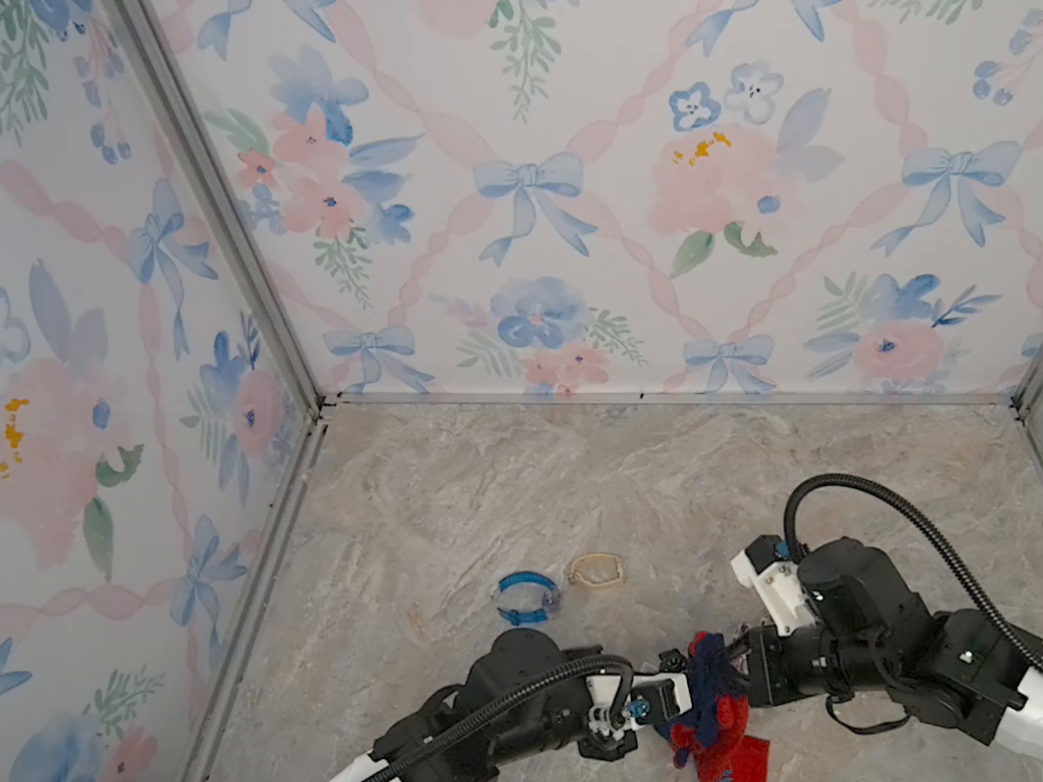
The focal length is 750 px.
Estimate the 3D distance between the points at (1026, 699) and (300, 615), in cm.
85.6
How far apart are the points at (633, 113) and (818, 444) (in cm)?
56.0
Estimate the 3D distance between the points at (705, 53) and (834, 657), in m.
0.696
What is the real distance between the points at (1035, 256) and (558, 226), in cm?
68.0
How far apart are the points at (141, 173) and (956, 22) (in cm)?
95.0
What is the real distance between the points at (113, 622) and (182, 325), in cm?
36.7
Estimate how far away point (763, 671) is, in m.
0.633
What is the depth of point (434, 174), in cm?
97.4
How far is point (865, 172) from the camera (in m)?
0.982
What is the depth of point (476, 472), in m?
1.140
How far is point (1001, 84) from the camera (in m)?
0.892
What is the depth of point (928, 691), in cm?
53.1
